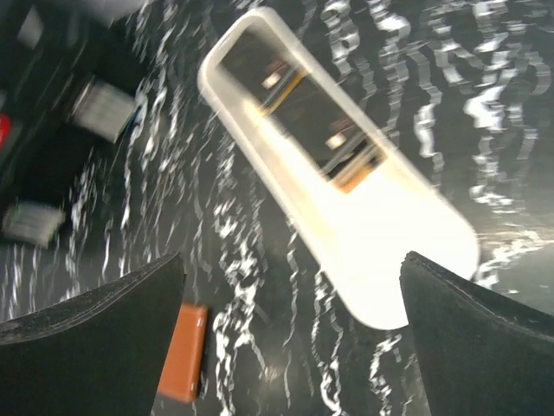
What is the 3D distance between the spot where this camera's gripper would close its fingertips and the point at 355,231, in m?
0.237

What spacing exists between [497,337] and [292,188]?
0.308 metres

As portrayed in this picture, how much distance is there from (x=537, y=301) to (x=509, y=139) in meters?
0.137

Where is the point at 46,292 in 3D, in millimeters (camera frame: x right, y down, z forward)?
(-385, 141, 640)

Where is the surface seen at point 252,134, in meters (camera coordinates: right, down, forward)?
(-0.025, -0.074, 0.385)

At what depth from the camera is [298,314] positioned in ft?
1.287

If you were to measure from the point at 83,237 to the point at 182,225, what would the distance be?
21.5cm

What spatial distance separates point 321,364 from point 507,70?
32.5 centimetres

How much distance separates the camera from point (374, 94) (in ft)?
1.275

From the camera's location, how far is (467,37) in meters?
0.348

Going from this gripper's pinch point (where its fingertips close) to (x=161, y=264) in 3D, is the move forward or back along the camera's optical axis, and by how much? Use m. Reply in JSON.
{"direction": "back", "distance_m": 0.020}

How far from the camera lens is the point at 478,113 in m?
0.331

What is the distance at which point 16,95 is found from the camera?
19.49 inches

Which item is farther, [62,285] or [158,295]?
[62,285]

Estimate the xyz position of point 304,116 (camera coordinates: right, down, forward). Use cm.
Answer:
(2.6, -8.6, 35.5)

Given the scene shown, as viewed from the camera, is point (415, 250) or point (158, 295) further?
point (415, 250)

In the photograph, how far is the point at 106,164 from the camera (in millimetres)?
611

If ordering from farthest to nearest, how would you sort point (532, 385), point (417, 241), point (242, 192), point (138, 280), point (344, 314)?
point (242, 192), point (344, 314), point (417, 241), point (138, 280), point (532, 385)

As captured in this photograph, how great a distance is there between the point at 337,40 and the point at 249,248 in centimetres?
25.8

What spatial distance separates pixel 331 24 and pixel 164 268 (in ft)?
1.297

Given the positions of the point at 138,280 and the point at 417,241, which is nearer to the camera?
the point at 138,280

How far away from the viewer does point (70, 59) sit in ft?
1.624

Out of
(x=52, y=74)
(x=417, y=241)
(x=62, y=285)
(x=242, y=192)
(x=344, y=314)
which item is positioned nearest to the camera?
(x=417, y=241)

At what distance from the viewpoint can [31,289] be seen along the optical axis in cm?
66.3

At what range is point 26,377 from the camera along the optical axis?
0.064 meters

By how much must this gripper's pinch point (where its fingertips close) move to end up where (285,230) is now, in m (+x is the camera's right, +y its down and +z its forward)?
(0.004, 0.005, 0.269)

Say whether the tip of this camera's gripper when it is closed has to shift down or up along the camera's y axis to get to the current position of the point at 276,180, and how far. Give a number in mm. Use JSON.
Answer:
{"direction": "up", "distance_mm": 46}
